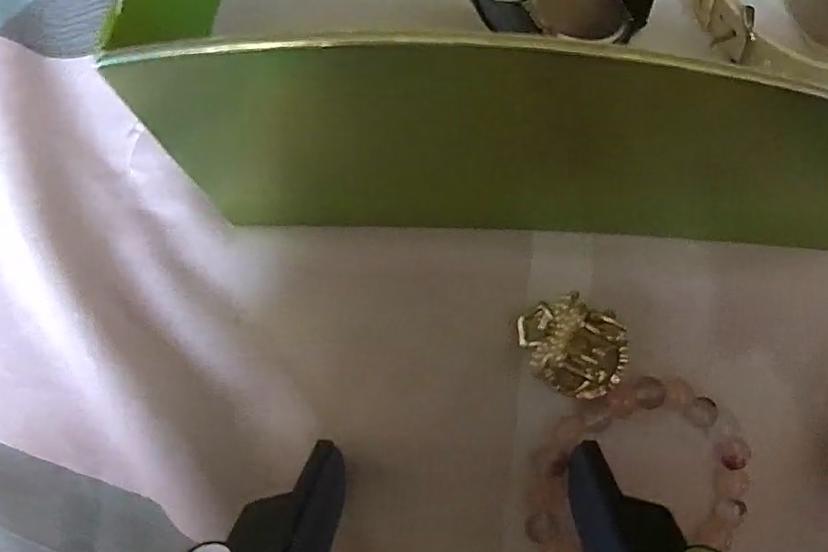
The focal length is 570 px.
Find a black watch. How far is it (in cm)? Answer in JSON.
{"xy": [567, 7], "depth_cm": 14.9}
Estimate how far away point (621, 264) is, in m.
0.14
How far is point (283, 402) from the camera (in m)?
0.13
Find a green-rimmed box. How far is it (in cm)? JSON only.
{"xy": [293, 37], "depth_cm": 6.7}
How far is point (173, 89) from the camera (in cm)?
7.4
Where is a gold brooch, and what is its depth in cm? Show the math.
Pixel: (582, 354)
Opposite edges: (524, 314), (620, 375)
Apparent size = √((620 - 524)² + (375 - 314)²) = 114 px
Actual size ≈ 2.7 cm
Distance = focal length × actual size / apparent size = 570 × 2.7 / 114 = 13.5 cm
